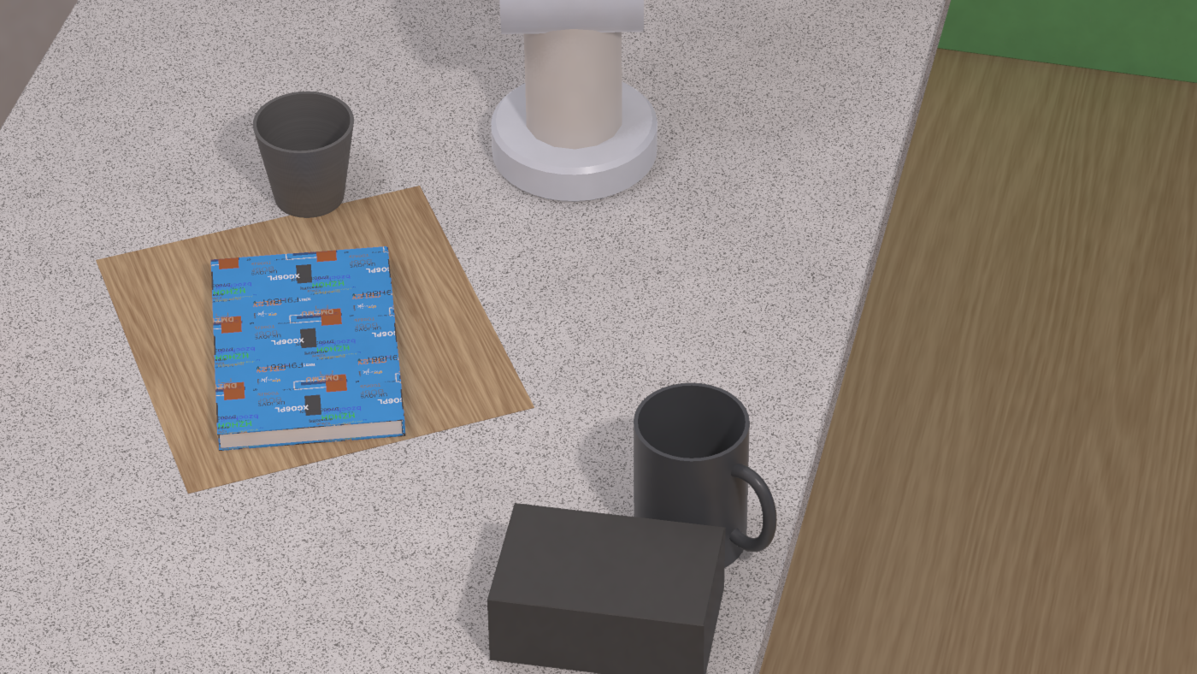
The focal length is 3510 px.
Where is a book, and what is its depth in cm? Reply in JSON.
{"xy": [305, 349], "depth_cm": 267.8}
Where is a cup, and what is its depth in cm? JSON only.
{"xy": [305, 150], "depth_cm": 276.7}
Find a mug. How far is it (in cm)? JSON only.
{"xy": [698, 464], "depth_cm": 244.4}
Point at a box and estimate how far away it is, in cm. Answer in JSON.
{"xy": [605, 593], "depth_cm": 241.8}
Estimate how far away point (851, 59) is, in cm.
297.9
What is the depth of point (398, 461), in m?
2.609
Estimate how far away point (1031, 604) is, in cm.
380.4
